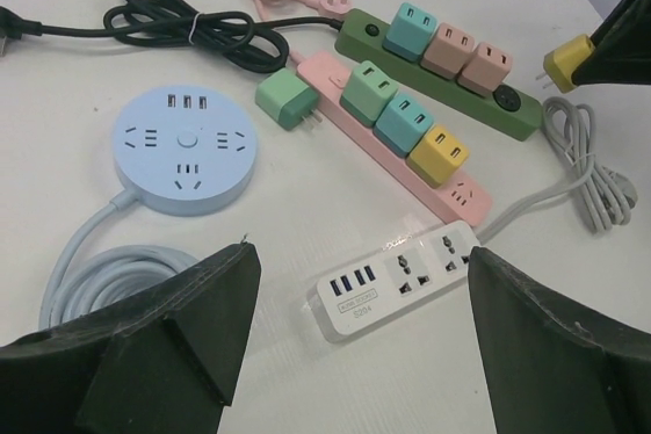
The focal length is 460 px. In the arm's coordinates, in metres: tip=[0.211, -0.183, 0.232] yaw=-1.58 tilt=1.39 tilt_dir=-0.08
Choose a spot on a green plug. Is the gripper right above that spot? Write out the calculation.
Green plug: pixel (284, 96)
Spot straight below the gripper: (266, 356)
Offset right in the image: about -0.014 m, ignoring height (the point only appears right of the landing spot because of the viewpoint)
Offset up in the image: about 0.220 m
Image right, in the arm's axes = (cos(yaw), sin(yaw)) = (cos(-1.58), sin(-1.58)) = (-0.009, -1.000)
Image up, in the arm's axes = (-sin(yaw), cos(yaw)) = (1.000, -0.009)
Move = offset right * image right + offset up * image up = -0.014 * (-0.009, -1.000) + 0.220 * (1.000, -0.009) = (0.220, 0.012) m
Target = tip + move = (0.211, -0.183) + (0.220, 0.012) = (0.431, -0.171) m
Length of the move = sqrt(0.220^2 + 0.012^2) = 0.220 m
Lined up (within 0.02 m)? 0.220 >= 0.02, so no
